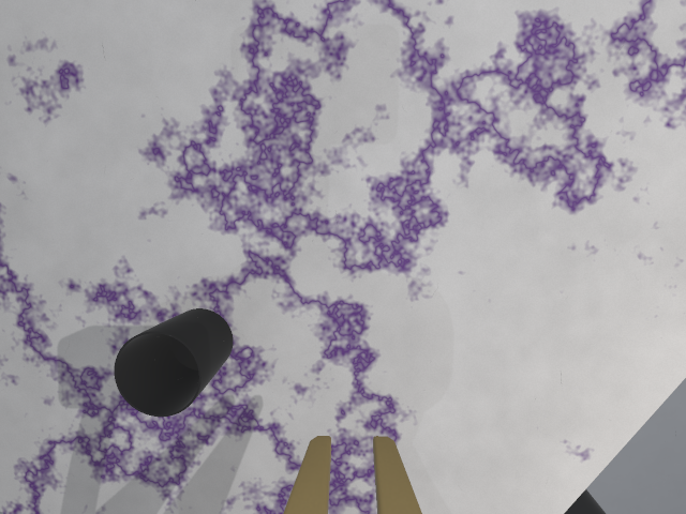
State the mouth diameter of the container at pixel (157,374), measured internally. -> 43 millimetres.
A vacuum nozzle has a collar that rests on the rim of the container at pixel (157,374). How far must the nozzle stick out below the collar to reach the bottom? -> 51 millimetres.
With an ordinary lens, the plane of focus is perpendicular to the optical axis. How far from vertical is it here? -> 83 deg.
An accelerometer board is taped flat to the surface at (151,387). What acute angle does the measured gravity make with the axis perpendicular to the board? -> 88 deg.
